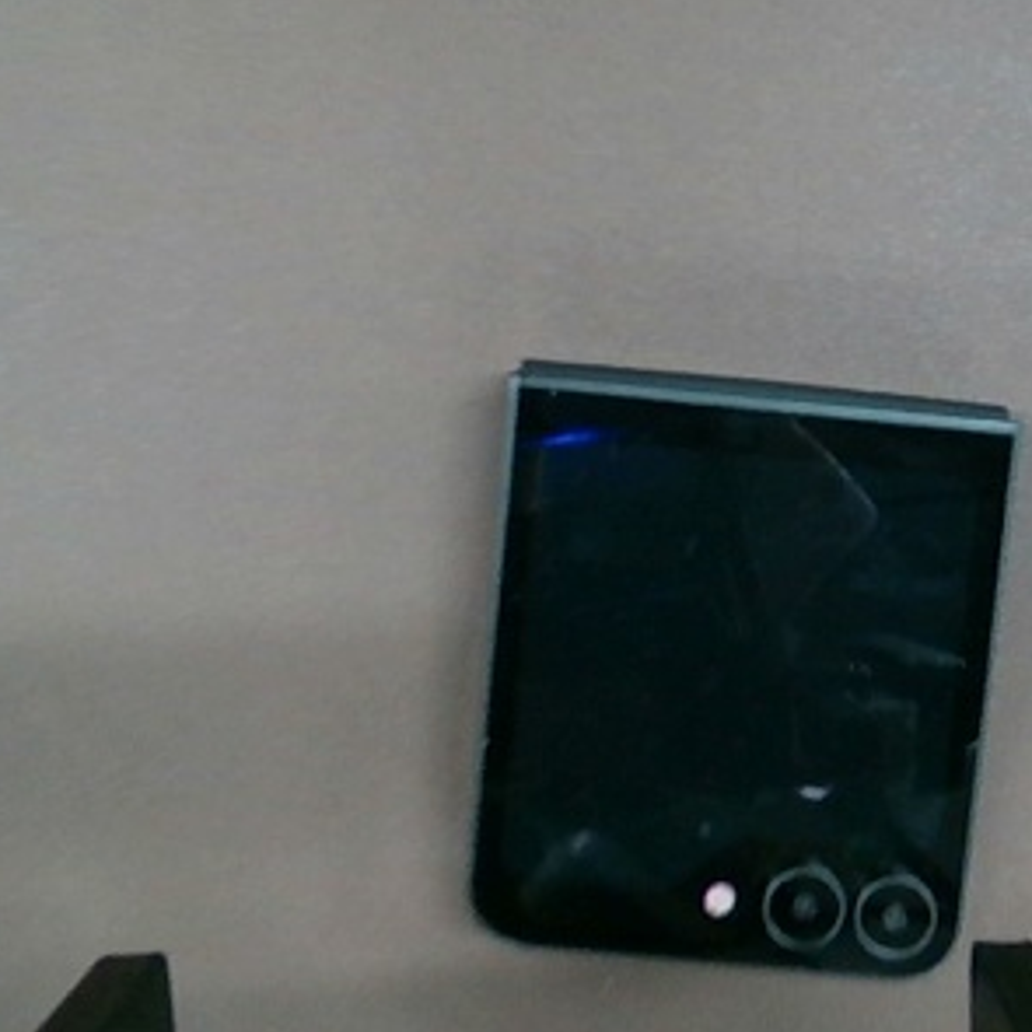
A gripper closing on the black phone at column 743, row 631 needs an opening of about 6.8 cm.
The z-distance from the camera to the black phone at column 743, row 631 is 18.5 cm.
